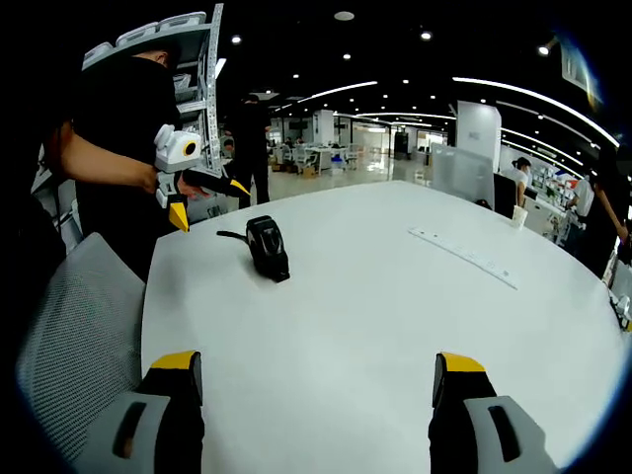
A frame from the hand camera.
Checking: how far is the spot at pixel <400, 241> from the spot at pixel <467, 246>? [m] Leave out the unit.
0.168
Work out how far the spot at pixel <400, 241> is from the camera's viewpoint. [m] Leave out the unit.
0.414
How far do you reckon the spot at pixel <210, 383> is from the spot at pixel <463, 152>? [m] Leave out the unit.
1.380
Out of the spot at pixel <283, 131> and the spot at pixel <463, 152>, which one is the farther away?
spot at pixel <283, 131>
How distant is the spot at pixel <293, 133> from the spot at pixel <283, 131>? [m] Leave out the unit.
0.286
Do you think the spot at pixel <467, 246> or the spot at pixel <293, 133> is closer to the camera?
spot at pixel <467, 246>
